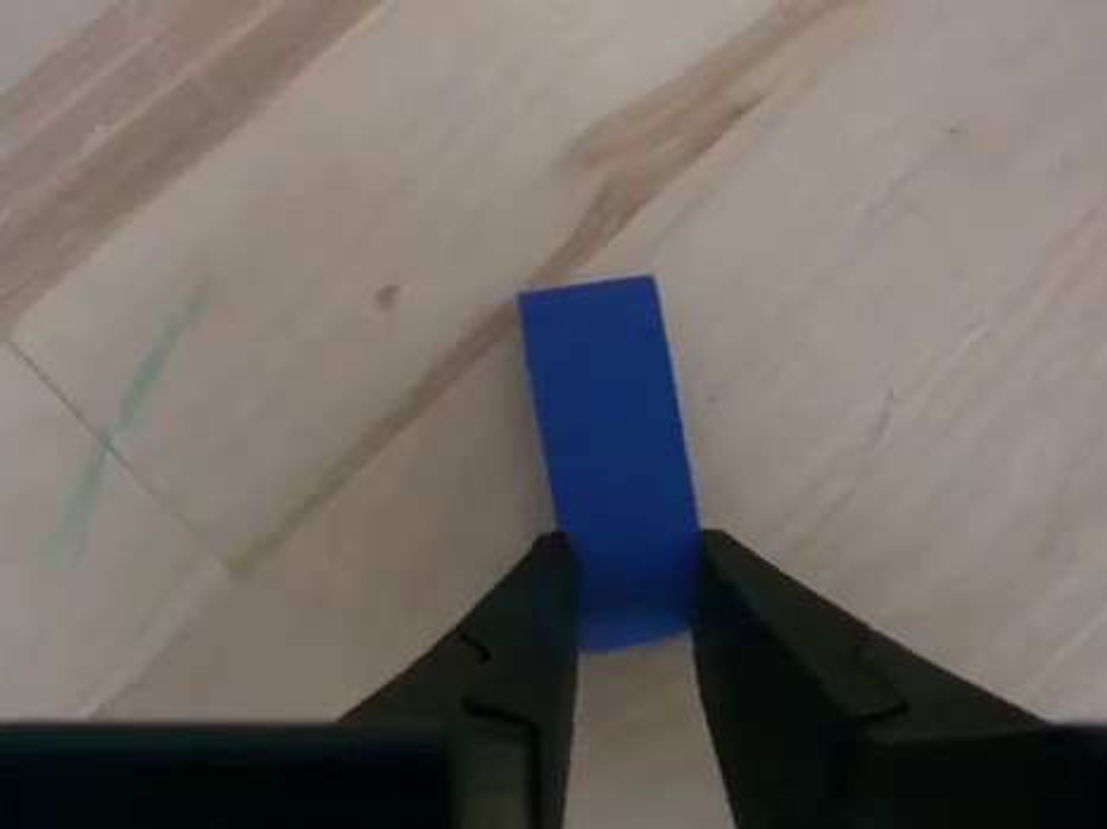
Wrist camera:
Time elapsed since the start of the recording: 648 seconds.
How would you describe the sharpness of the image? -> Slightly soft and blurry
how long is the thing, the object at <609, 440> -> Roughly 45 mm.
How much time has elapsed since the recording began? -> 648 seconds
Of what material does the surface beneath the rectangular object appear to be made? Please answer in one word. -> Wood
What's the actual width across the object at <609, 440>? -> The object at <609, 440>: about 17 mm.
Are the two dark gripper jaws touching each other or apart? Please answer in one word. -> Apart
